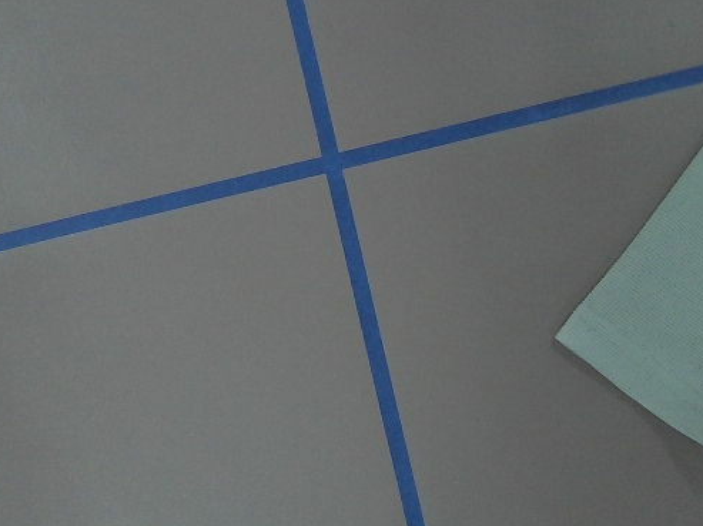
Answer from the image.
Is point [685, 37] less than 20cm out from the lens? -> no
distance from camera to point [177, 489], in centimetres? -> 38.7cm
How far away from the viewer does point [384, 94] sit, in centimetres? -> 38.2cm
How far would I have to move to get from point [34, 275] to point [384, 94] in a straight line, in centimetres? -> 23.3cm
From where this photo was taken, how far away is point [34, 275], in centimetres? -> 39.3cm
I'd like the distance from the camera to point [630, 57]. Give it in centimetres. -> 37.4cm
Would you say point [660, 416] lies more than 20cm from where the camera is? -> yes
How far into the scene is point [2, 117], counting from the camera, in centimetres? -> 39.6cm
